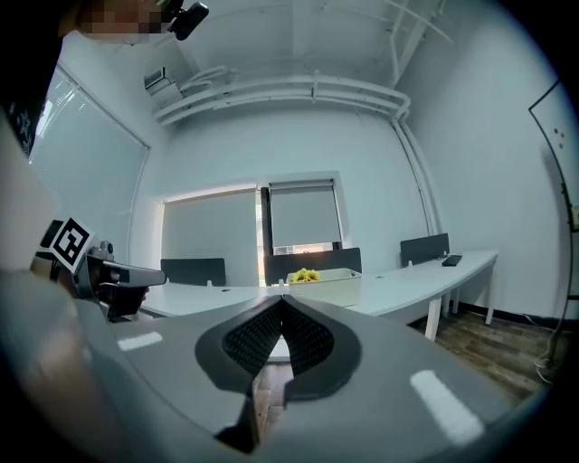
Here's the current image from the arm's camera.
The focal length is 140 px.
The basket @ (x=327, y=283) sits 56.8 centimeters from the camera.
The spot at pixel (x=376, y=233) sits 114.9 centimeters from the camera.
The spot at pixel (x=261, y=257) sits 133.2 centimeters from the camera.
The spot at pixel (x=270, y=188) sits 141.6 centimeters from the camera.
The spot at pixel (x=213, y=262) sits 107.7 centimeters from the camera.
